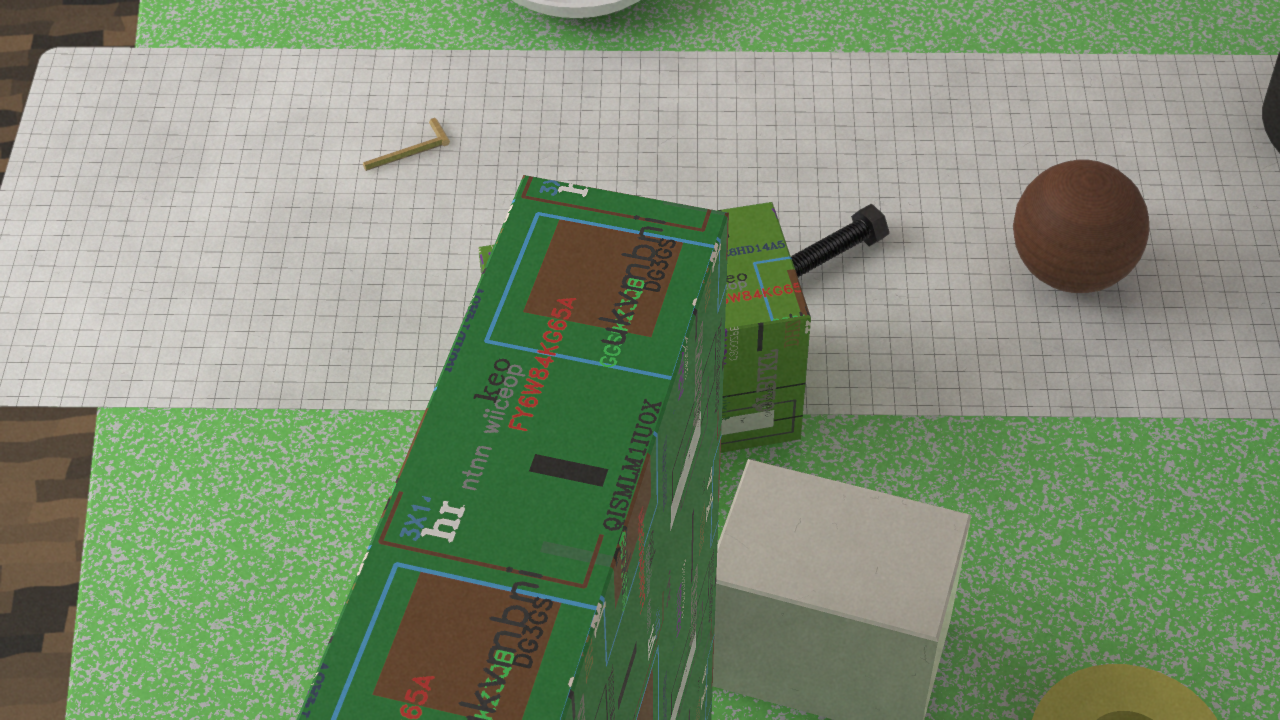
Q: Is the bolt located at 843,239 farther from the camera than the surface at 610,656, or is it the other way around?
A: the bolt located at 843,239
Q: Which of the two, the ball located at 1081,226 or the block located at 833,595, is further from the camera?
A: the ball
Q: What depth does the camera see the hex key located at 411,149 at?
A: 93.7 cm
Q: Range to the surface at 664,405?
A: 48.5 cm
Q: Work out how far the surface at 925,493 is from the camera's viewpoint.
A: 81.8 cm
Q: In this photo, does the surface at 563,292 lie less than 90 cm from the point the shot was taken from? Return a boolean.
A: true
